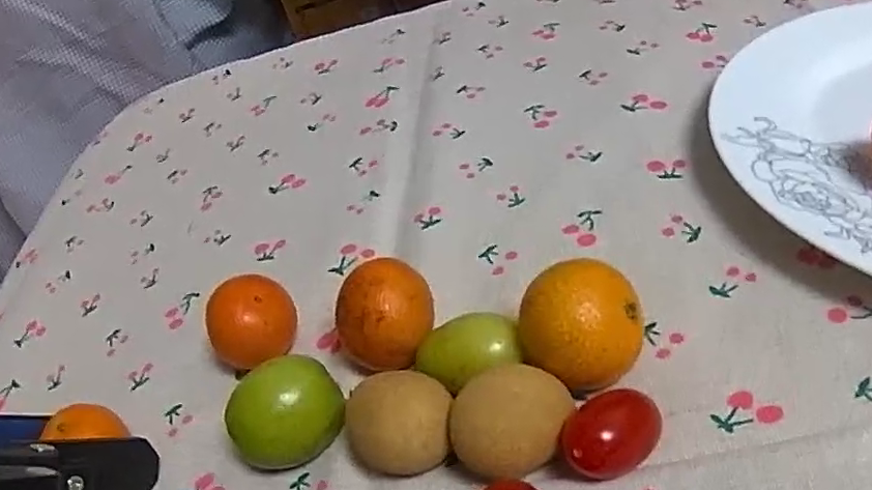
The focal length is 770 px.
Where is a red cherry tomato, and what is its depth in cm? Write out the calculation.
Position in the image: (610, 437)
Edge pixels: (566, 461), (656, 407)
Size in pixels = sqrt((656 - 566)**2 + (461 - 407)**2) = 105 px
Actual size ~ 2.5 cm
Depth = focal length * actual size / size in pixels = 770 * 2.5 / 105 = 18.3 cm
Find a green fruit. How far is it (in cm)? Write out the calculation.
Position in the image: (282, 419)
Edge pixels: (254, 369), (313, 458)
Size in pixels = sqrt((313 - 254)**2 + (458 - 369)**2) = 107 px
Actual size ~ 2.9 cm
Depth = focal length * actual size / size in pixels = 770 * 2.9 / 107 = 20.9 cm
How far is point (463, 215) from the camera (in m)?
0.27
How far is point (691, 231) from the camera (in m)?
0.24
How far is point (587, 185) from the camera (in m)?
0.27
